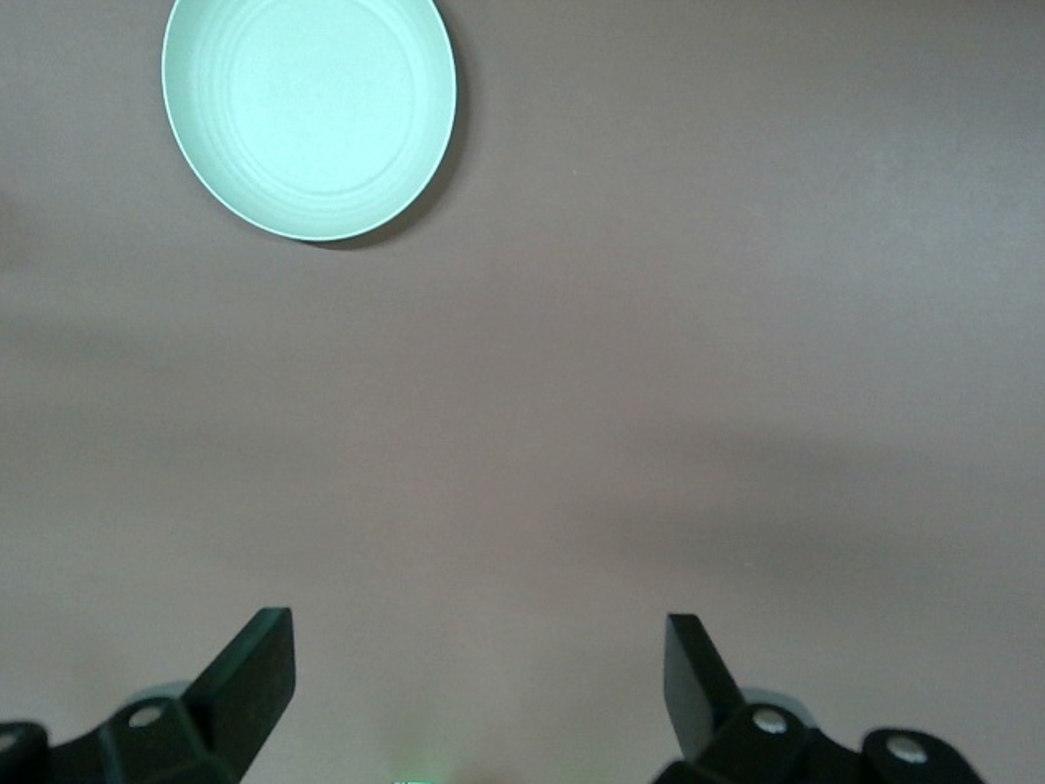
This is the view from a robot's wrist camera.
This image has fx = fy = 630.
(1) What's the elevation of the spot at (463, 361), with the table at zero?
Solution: 0 millimeters
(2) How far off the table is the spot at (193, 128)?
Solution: 20 millimeters
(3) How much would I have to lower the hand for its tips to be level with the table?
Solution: 390 millimeters
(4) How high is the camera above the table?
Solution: 538 millimeters
